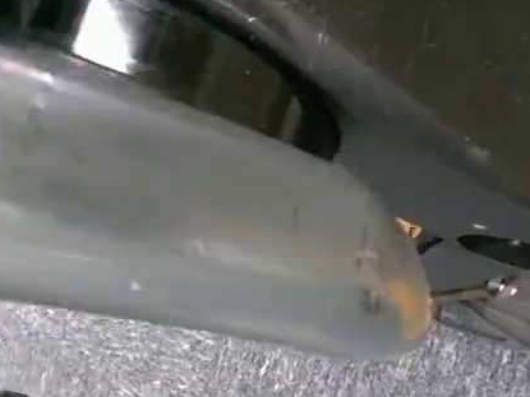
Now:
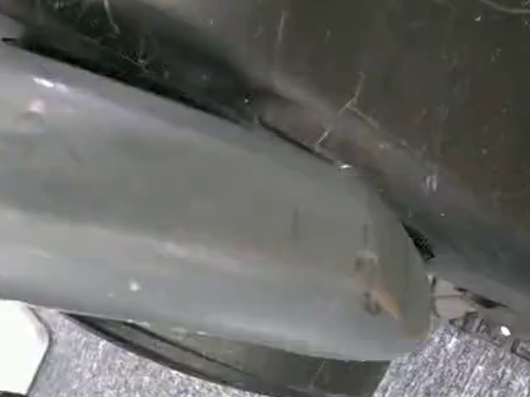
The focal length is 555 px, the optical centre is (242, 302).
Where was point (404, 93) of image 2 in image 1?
out of view
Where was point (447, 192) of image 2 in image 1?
[335, 47]
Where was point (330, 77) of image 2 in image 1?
out of view
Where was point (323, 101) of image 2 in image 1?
out of view
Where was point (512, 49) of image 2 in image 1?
out of view
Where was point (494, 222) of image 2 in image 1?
[376, 76]
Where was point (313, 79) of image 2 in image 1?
out of view
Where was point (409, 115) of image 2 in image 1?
out of view
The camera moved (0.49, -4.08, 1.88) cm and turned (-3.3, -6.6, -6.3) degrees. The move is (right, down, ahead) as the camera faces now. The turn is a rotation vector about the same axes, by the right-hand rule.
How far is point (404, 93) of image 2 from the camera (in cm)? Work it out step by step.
Same point in image 1: out of view, so can't triangulate
Estimated depth ≈ 8.7 cm
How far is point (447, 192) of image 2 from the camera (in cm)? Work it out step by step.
Same point in image 1: (335, 47)
Lens distortion: small
Corrected for the turn = (335, 47) rotated by (3.3, 6.6, 6.3) degrees = (437, 15)
Shift in y = 15 − 192 = -177 px
Pixels from centre = 15 − 302 = -287 px
Depth = (focal length × move down − pixels from centre × move ahead) ÷ shift = (555 × (-4.08) − (-287) × 1.88) ÷ (-177) = (-2264.4 − (-539.56)) ÷ (-177) = -1724.84 ÷ (-177) = 9.7 cm
